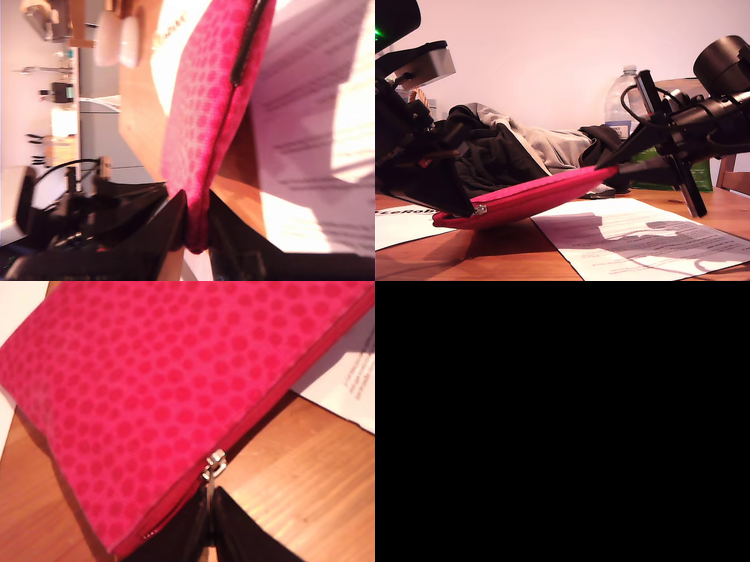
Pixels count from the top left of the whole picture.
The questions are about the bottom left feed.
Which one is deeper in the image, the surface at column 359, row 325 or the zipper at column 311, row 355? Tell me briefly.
The surface at column 359, row 325 is further.
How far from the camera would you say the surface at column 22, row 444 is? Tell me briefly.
The camera is 0.193 m from the surface at column 22, row 444.
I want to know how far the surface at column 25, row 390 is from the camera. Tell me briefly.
Looks like 0.184 m.
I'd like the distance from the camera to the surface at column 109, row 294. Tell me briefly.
0.180 m from the camera.
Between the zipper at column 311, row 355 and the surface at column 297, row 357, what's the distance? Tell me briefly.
I get 0.009 m.
